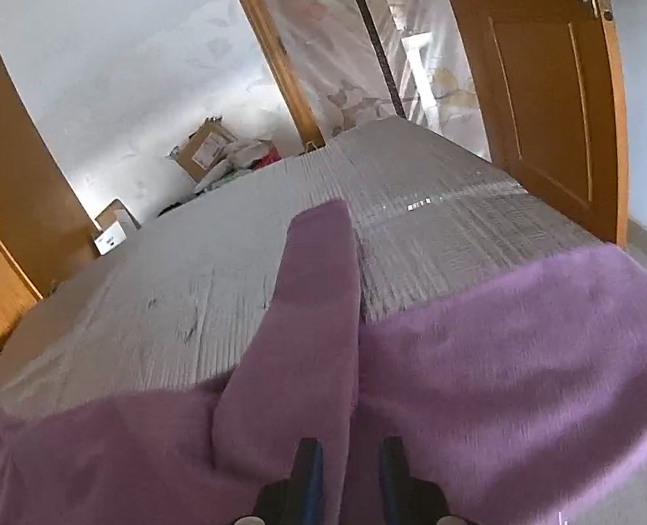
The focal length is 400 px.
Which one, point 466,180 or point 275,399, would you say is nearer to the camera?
point 275,399

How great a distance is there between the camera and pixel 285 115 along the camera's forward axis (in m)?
1.459

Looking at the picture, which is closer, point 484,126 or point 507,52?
point 507,52

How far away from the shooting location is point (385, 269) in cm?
28.1

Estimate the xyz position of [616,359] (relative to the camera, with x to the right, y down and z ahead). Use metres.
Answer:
(0.134, 0.038, 0.143)

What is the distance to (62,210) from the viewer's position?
134.1 cm

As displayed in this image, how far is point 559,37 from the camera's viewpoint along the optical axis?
85.0 centimetres

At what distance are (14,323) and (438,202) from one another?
4.554 ft

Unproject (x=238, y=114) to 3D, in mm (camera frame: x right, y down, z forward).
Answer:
(-324, -573, 1435)

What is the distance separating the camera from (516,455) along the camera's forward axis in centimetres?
12.8

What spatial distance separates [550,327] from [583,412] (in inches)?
2.11

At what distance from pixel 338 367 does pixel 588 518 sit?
0.128m

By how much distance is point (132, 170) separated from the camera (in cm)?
147.6

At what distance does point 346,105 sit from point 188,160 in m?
0.758

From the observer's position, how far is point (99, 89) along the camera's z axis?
1.291m

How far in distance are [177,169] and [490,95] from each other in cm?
134.1

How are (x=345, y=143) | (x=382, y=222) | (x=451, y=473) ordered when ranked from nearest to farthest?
(x=451, y=473), (x=382, y=222), (x=345, y=143)

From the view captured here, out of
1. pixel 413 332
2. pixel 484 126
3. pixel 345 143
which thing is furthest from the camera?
pixel 484 126

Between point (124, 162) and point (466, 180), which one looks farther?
point (124, 162)

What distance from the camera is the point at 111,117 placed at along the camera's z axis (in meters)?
1.356

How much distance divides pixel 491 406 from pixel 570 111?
1175 mm

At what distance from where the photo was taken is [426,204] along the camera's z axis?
34.1 cm

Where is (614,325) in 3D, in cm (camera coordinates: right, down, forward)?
(14.4, 2.4, 15.9)
